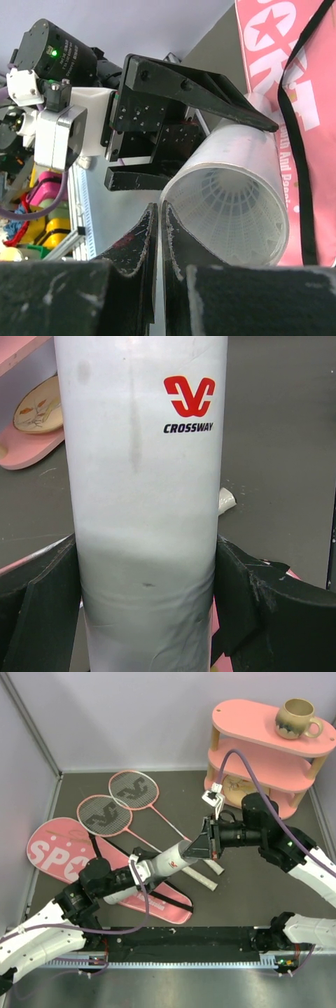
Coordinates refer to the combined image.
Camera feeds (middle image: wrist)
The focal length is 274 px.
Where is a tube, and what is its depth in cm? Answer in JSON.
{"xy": [143, 476], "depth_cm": 8.7}
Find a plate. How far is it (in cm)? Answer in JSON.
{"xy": [41, 402], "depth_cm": 64.1}
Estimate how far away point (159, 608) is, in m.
0.101
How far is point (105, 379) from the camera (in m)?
0.080
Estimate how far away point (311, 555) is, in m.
0.328
